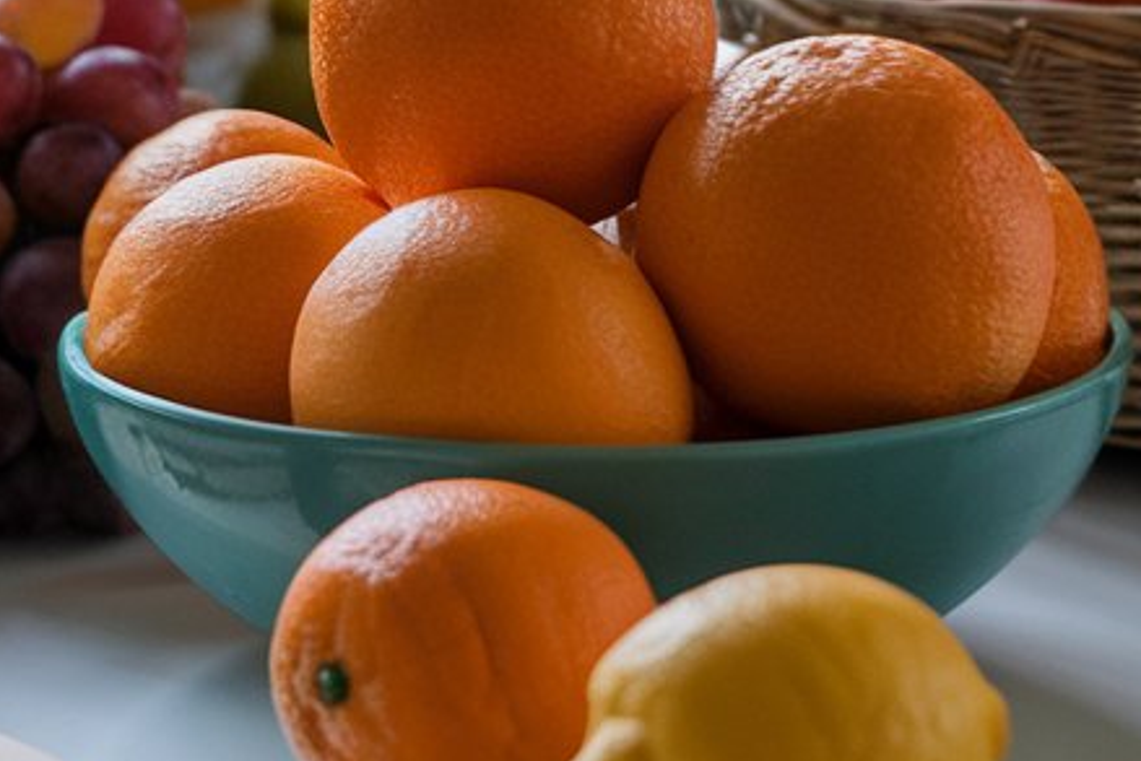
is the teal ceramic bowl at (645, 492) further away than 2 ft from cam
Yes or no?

Yes

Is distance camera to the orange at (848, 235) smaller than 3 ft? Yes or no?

No

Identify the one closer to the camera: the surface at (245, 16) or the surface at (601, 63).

The surface at (601, 63)

